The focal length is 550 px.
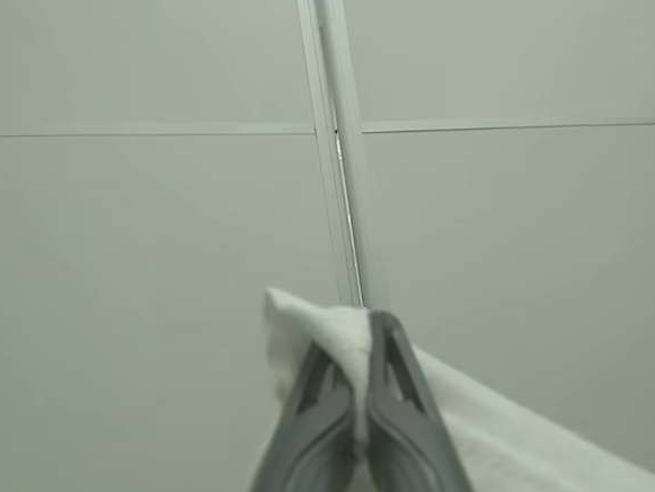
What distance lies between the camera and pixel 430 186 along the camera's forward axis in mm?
896

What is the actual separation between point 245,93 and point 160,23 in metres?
0.17

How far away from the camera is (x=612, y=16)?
1085 mm

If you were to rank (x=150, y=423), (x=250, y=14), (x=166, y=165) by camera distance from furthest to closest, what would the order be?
(x=250, y=14) → (x=166, y=165) → (x=150, y=423)

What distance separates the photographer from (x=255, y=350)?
29.42 inches

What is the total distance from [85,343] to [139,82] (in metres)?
0.40

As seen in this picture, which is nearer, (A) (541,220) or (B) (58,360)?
(B) (58,360)

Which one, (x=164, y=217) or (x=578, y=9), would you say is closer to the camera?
(x=164, y=217)

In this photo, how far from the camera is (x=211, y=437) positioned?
70.5 cm

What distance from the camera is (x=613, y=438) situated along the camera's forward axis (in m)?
0.80

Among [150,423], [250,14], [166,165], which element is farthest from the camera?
[250,14]

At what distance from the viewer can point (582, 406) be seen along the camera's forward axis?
2.654 feet

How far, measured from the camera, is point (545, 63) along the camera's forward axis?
40.06 inches

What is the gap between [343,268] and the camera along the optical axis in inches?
31.75

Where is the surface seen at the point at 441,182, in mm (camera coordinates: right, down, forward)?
(187, -104, 902)

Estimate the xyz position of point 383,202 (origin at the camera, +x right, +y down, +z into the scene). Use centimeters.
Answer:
(9.0, -6.7, 87.2)

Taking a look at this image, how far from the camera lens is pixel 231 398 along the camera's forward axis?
0.72 meters

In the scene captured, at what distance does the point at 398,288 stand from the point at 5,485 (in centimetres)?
56.7

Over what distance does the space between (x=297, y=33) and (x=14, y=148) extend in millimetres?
463

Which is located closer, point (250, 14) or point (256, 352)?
point (256, 352)

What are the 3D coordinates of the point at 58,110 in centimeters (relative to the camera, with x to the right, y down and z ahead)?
(-38.3, -19.2, 82.6)

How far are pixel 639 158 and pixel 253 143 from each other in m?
0.70

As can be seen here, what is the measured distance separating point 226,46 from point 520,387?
705 mm
